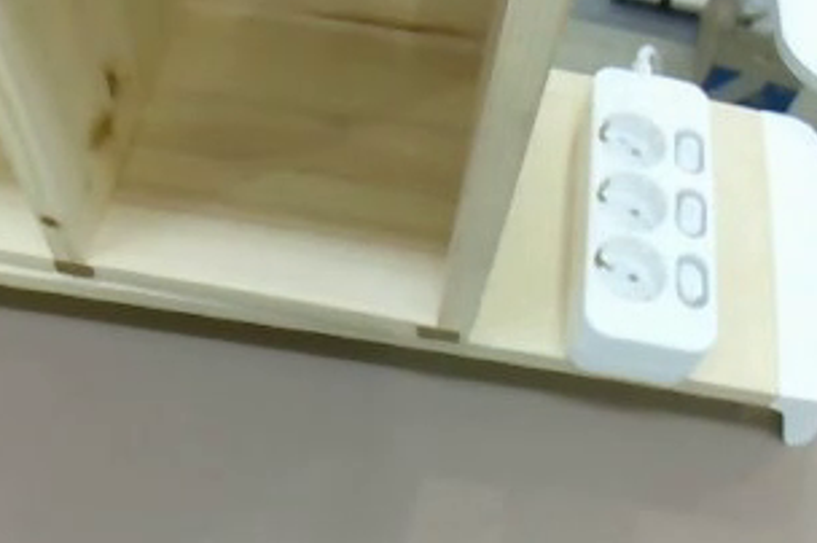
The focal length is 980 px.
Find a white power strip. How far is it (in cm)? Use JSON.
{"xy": [643, 315], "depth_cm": 45.8}
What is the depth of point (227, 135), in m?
0.508
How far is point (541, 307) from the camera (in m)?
0.504
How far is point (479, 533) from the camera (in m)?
0.506
